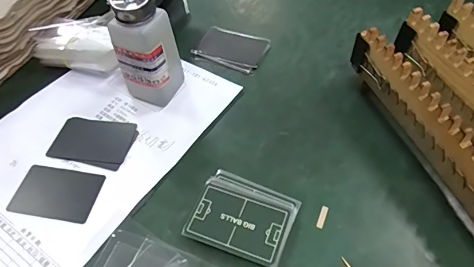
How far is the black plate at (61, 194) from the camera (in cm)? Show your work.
Edge pixels: (6, 209), (105, 176)
Real size ≈ 10.6 cm
Size in the image = √((105 - 6)² + (209 - 176)²) = 104 px
Focal length ≈ 370 px
Depth = focal length · real size / size in the image = 370 · 10.6 / 104 = 37.7 cm
